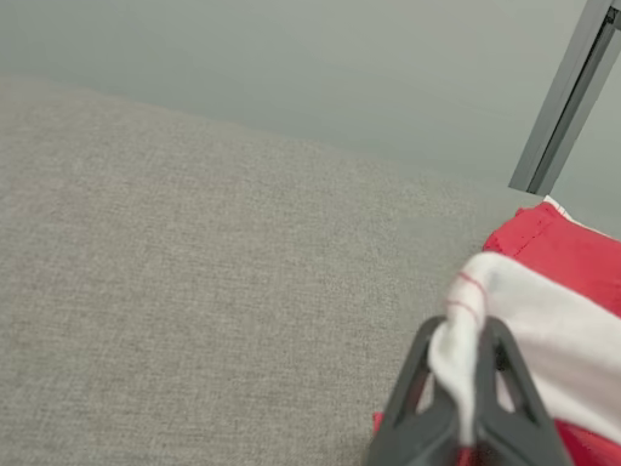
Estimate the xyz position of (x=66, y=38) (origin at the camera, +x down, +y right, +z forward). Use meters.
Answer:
(-0.188, -0.230, 0.677)

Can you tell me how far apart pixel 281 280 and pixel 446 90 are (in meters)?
0.490

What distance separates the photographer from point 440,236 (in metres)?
0.332

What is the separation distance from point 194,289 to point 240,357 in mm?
42

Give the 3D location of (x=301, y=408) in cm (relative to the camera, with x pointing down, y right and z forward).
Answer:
(6.1, -0.3, 20.9)

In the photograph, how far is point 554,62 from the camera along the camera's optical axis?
66.7 centimetres

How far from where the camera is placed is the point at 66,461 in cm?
18.2

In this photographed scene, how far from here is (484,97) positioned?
691 millimetres

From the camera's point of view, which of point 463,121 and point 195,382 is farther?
point 463,121

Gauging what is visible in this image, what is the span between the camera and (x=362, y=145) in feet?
2.380

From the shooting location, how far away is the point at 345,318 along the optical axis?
0.827 feet

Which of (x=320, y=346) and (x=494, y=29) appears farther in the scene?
(x=494, y=29)

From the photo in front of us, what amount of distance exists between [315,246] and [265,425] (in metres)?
0.113

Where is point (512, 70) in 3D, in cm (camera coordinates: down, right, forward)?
(-19.1, 23.1, 67.3)

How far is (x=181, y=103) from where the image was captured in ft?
2.324

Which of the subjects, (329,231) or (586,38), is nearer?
(329,231)

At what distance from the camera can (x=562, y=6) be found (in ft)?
2.084

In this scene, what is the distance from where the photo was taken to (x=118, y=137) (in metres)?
0.366

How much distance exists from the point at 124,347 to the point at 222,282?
51 millimetres

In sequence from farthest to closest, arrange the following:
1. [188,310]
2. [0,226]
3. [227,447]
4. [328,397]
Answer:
[0,226]
[188,310]
[328,397]
[227,447]

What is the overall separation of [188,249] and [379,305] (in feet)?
0.276

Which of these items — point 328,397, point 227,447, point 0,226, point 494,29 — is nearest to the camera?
point 227,447

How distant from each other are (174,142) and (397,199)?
131mm
